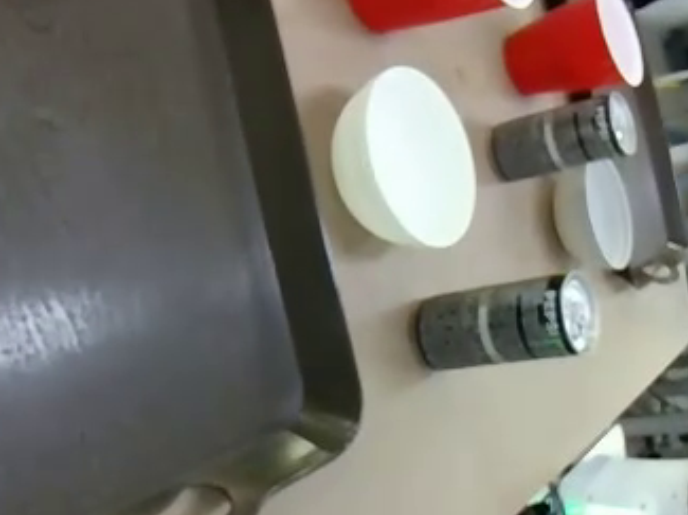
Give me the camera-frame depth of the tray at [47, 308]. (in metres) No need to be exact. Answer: 0.30 m
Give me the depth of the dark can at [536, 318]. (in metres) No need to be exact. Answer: 0.45 m
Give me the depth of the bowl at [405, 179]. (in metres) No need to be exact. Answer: 0.43 m
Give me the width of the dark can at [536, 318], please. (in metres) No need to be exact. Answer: 0.05 m
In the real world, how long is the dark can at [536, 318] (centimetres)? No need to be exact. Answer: 12 cm
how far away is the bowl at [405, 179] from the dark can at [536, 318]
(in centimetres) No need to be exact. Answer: 11 cm
